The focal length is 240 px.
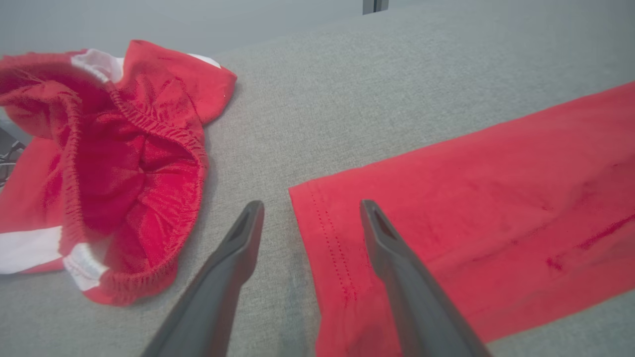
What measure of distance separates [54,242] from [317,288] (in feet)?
0.664

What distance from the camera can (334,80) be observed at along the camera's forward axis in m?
0.245

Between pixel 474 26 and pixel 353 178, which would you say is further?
pixel 474 26

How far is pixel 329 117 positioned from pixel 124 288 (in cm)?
18.0

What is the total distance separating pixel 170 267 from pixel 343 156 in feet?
0.443

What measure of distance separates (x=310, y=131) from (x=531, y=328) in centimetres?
18.8

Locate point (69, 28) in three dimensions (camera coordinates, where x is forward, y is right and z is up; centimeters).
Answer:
(43.9, -47.0, 27.5)

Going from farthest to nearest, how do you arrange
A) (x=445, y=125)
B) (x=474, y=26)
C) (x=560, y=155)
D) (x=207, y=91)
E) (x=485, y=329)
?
1. (x=474, y=26)
2. (x=207, y=91)
3. (x=445, y=125)
4. (x=560, y=155)
5. (x=485, y=329)

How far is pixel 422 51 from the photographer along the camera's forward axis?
254 mm

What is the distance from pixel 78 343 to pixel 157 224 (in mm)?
84

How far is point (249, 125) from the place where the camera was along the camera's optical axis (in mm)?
225

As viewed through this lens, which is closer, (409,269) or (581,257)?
(409,269)

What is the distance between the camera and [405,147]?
0.615 feet

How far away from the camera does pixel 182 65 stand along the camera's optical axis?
22.2cm

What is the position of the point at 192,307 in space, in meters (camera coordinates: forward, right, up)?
(0.060, -0.031, -0.034)

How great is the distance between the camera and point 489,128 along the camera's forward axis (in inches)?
6.69

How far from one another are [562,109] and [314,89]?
0.199 meters

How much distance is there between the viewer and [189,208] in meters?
0.167

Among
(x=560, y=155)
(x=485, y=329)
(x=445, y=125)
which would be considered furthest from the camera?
(x=445, y=125)

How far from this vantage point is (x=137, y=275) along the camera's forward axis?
0.123 meters

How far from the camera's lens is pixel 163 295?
0.495ft

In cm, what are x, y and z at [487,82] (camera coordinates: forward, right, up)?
(21.3, 15.2, 7.9)

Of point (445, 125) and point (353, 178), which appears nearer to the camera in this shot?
point (353, 178)
